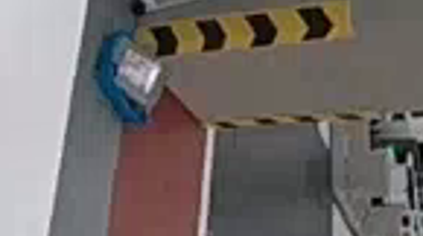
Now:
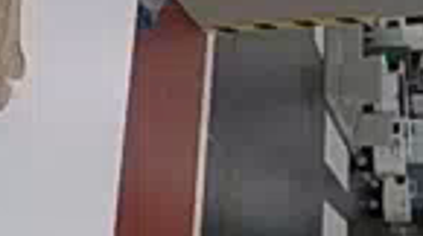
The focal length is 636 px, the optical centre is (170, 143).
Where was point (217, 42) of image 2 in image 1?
[217, 137]
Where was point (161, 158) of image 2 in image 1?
out of view
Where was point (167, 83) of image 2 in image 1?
[164, 177]
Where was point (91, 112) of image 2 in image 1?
out of view
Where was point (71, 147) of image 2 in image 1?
out of view
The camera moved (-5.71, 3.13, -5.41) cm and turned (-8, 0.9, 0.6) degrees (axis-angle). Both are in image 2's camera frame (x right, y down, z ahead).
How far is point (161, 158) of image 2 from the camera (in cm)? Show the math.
In image 1: out of view, so can't triangulate
Depth ≈ 268.9 cm
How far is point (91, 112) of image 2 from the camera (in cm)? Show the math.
In image 1: out of view, so can't triangulate
Depth ≈ 45.3 cm
